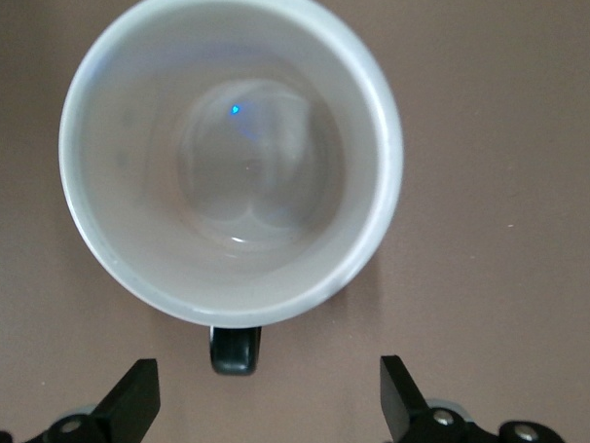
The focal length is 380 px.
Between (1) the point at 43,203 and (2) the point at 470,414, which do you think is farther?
(2) the point at 470,414

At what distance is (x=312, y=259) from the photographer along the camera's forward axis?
5.00 inches

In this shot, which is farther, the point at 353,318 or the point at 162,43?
the point at 353,318

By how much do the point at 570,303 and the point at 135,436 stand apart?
22.1 cm

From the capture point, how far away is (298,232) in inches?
7.62

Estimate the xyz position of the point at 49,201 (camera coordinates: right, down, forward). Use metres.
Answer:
(-0.123, -0.010, 0.187)

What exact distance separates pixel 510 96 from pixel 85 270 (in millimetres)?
234

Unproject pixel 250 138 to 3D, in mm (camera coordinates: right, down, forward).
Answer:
(-22, -41, 186)

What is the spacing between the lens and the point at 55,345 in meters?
0.20

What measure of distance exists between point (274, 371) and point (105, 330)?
9.2 centimetres

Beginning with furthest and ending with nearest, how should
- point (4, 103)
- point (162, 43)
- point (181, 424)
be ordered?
point (181, 424) > point (4, 103) > point (162, 43)

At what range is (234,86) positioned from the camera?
0.587 feet

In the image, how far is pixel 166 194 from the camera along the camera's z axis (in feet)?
0.60

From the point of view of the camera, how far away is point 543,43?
0.612 feet

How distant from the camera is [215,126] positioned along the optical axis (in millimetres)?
185

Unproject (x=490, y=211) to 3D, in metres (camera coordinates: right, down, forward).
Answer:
(0.102, -0.005, 0.196)

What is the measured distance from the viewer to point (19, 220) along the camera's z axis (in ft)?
0.62

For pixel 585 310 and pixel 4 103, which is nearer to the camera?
pixel 4 103

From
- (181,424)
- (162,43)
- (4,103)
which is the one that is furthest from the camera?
(181,424)

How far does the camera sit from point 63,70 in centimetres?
18.0

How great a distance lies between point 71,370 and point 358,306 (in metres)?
0.16

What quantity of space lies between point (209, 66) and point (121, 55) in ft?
0.17

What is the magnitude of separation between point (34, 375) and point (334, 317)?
163mm
